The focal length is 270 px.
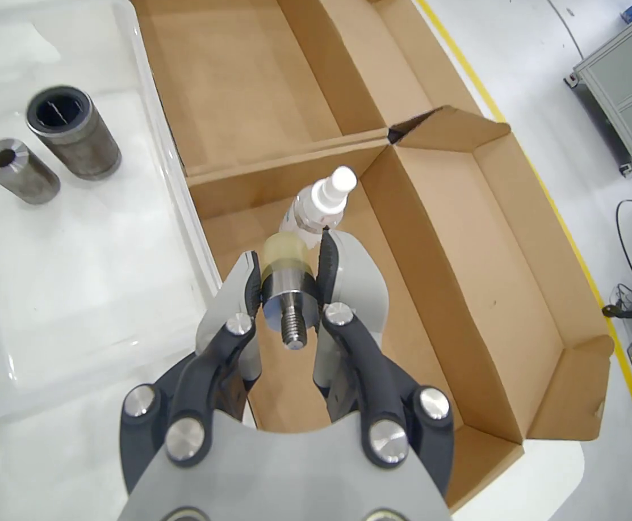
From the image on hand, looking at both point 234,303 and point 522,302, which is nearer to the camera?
point 234,303

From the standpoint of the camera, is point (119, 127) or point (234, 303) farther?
point (119, 127)

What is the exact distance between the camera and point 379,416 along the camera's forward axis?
0.206ft

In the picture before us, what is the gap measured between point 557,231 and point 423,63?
331mm

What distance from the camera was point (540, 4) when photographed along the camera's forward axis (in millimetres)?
2180

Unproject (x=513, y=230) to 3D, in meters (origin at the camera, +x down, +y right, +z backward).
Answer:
(-0.044, 0.283, -0.390)

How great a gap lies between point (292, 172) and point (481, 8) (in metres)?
2.56

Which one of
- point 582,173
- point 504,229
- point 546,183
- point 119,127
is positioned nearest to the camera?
point 119,127

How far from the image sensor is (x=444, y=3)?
161.9 cm

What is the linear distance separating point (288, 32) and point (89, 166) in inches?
12.50

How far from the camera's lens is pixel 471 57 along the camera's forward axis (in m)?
1.54

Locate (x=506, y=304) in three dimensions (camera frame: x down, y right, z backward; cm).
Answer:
(4.9, 21.3, -30.7)

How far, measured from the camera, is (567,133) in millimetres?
1691

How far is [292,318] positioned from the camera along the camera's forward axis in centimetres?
10.4

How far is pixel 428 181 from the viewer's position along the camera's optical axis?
293 millimetres

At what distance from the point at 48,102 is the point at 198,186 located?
14.1cm

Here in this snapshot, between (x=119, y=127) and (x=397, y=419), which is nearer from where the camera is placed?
(x=397, y=419)

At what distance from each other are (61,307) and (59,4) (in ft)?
0.84

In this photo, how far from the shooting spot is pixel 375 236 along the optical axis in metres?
0.32

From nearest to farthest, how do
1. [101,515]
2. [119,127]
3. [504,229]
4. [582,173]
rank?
[101,515] → [119,127] → [504,229] → [582,173]

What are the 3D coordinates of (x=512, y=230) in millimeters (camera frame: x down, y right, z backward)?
(-44, 281, -391)

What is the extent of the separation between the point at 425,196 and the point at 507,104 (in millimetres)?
1820

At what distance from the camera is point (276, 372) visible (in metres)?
0.26
